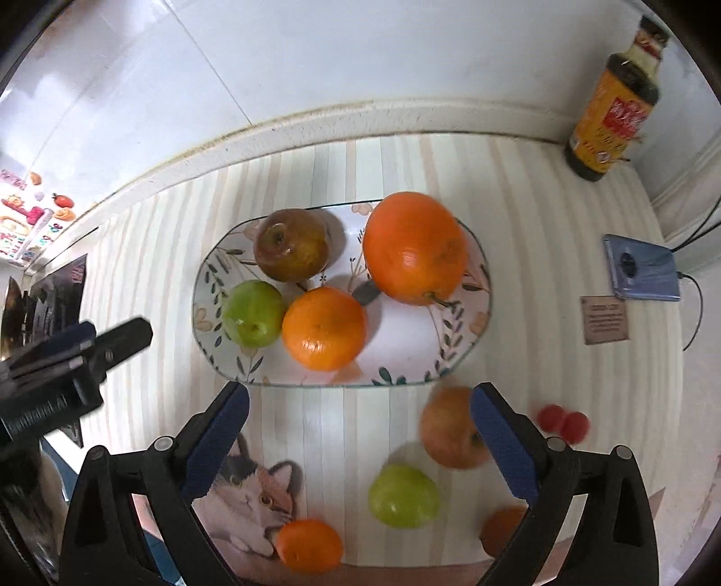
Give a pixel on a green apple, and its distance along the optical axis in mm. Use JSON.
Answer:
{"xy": [252, 313], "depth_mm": 207}

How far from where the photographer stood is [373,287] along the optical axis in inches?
9.53

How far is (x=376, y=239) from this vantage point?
0.595 ft

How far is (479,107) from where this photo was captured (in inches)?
9.00

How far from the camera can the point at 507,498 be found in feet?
0.619

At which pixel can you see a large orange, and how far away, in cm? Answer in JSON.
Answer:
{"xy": [415, 247], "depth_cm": 16.9}

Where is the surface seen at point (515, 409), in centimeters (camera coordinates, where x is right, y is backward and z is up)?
(13.9, -20.7, -9.1)

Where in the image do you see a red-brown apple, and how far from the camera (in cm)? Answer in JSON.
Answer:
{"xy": [293, 246], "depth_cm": 20.2}

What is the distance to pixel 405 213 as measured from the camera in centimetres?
17.3

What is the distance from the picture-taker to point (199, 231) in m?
0.301

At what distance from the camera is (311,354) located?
19.2cm

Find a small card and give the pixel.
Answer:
(606,320)

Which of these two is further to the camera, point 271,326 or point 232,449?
point 232,449

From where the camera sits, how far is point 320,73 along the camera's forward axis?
20.4cm

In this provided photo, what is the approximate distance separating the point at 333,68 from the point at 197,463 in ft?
1.025

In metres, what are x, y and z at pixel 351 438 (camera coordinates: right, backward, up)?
(-0.006, -0.227, -0.116)

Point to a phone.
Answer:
(642, 275)

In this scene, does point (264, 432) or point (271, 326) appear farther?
point (264, 432)

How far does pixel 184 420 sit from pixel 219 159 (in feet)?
1.079

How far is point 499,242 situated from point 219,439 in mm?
264

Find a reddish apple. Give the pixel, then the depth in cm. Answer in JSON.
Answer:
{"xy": [450, 428], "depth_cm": 16.4}

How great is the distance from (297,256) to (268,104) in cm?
19.7

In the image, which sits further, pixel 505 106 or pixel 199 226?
pixel 199 226
